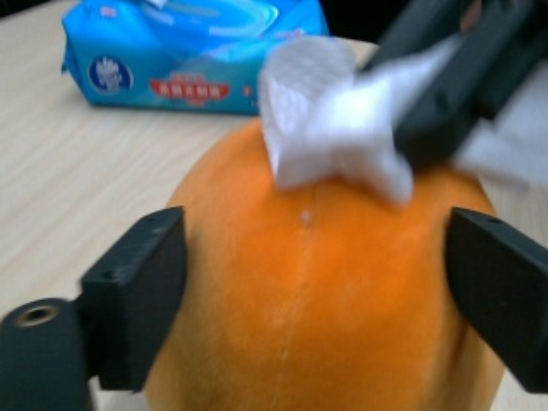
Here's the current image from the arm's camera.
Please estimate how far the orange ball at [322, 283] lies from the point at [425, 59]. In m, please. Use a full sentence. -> The straight-line distance between the orange ball at [322, 283] and the point at [425, 59] is 0.055 metres.
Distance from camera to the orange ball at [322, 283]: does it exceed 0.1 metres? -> No.
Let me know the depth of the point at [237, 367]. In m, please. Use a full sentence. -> Looking through the camera, the point at [237, 367] is about 0.076 metres away.
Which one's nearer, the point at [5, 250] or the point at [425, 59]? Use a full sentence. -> Weighing the point at [5, 250] against the point at [425, 59] for camera distance, the nearer is the point at [425, 59].
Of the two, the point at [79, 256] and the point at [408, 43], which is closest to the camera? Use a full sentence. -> Looking at the point at [79, 256] and the point at [408, 43], what sits nearer the lens is the point at [408, 43].
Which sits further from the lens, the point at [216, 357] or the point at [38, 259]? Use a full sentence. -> When the point at [38, 259] and the point at [216, 357] are compared by camera distance, the farther is the point at [38, 259].
